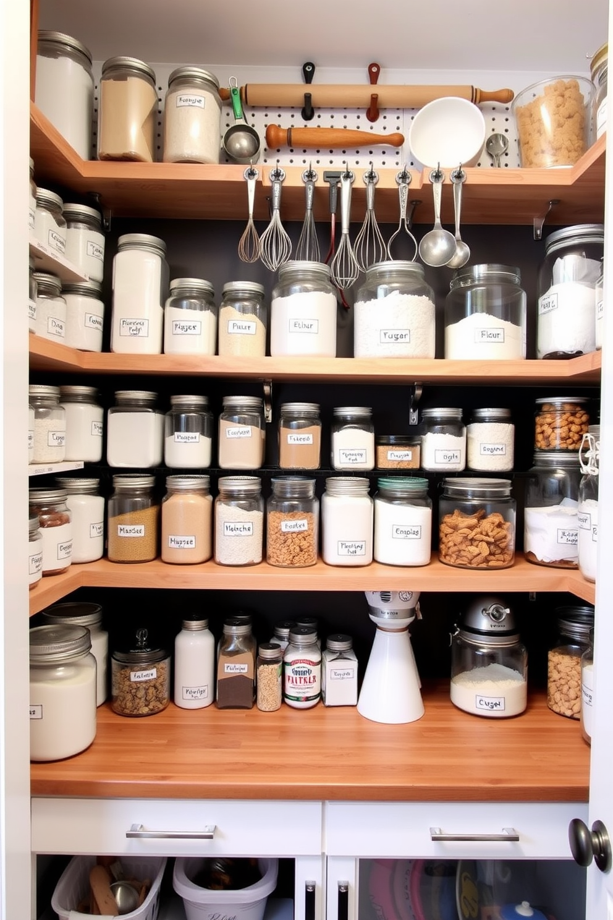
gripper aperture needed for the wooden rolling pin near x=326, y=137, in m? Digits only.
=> 0.04
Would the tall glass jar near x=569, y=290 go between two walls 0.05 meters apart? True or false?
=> false
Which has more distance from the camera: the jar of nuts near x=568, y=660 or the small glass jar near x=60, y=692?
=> jar of nuts
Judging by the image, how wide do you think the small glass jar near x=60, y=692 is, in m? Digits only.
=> 0.11
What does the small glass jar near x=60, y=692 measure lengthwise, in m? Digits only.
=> 0.22
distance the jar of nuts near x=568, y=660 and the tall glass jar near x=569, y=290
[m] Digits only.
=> 0.69
